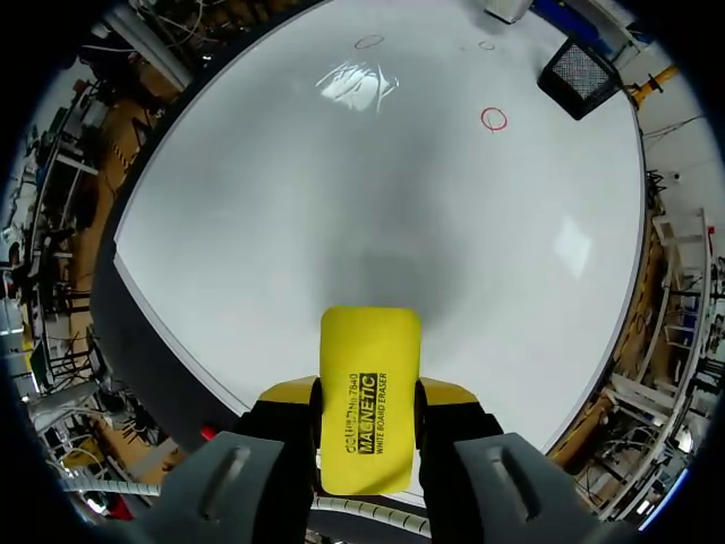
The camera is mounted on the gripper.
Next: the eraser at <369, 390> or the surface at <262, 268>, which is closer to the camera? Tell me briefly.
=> The eraser at <369, 390>.
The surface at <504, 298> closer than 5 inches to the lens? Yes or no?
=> no
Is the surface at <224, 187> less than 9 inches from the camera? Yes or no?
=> yes
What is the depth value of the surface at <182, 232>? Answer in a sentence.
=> It's 6.8 inches away.
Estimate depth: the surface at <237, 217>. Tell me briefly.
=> Roughly 6.7 inches.
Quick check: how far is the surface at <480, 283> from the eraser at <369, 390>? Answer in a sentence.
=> The distance is about 4.6 inches.
